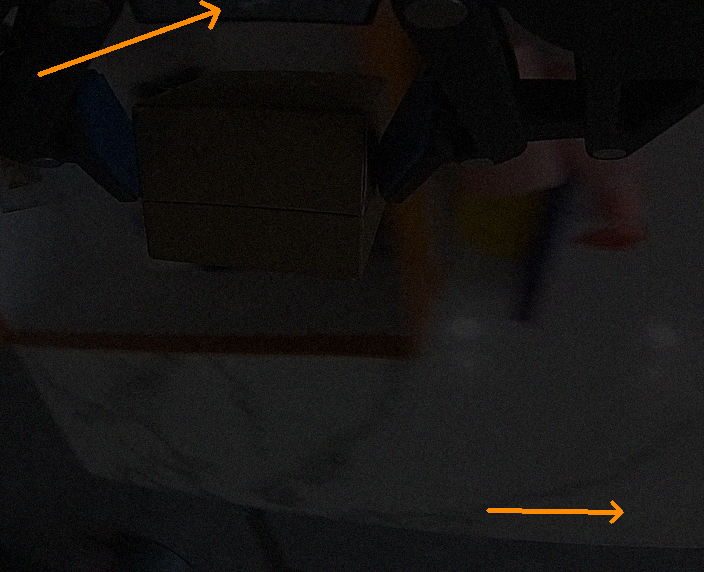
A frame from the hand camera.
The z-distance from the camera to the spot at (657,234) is 32.4cm.
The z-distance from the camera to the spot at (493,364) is 40.8cm.
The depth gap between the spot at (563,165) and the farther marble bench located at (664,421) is 11.2cm.
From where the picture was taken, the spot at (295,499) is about 55.5cm away.
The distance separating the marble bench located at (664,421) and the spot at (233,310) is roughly 31.4cm.
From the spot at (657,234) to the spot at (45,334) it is 38.2cm.
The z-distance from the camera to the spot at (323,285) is 34.0cm.
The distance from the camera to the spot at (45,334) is 35.6cm.
